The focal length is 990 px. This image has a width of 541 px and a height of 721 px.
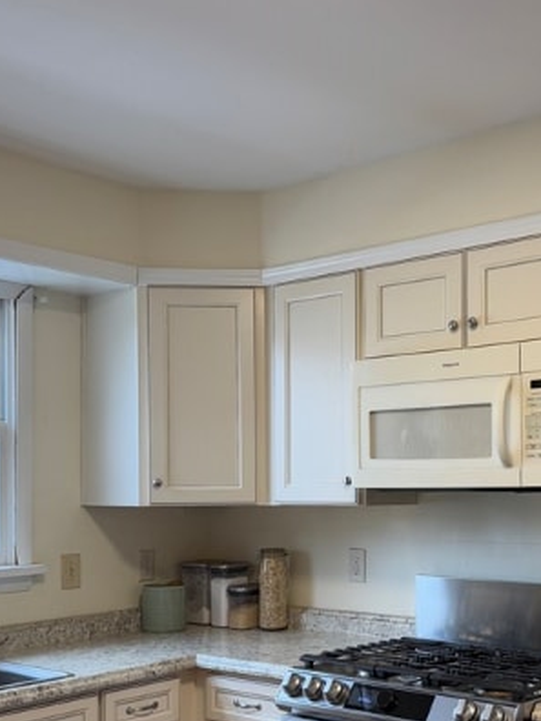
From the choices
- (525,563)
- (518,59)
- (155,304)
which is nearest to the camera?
(518,59)

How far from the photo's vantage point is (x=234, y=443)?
11.1 feet

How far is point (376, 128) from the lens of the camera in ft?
9.62

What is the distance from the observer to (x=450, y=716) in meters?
2.27

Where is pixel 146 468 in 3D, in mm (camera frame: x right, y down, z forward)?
(-413, 366, 3346)

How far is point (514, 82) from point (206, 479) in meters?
1.60

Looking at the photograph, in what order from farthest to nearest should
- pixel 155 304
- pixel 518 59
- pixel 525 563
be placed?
1. pixel 155 304
2. pixel 525 563
3. pixel 518 59

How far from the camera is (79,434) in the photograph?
141 inches

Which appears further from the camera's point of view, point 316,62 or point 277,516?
point 277,516

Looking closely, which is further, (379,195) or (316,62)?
(379,195)

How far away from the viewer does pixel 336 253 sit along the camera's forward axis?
10.7 ft

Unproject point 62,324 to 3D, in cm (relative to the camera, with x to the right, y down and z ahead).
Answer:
(-72, -11, 359)

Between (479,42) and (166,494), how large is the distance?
5.73 ft

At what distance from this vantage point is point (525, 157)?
282 centimetres

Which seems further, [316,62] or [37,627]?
[37,627]

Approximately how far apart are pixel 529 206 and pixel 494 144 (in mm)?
233

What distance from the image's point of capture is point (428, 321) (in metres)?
2.95

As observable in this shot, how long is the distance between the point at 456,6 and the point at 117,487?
6.37ft

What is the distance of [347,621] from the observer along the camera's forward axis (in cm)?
338

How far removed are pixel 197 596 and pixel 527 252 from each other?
5.92ft

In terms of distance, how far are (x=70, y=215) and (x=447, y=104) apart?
50.2 inches

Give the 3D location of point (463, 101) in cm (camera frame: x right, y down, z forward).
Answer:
(52, -68, 271)

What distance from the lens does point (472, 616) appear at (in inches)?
117
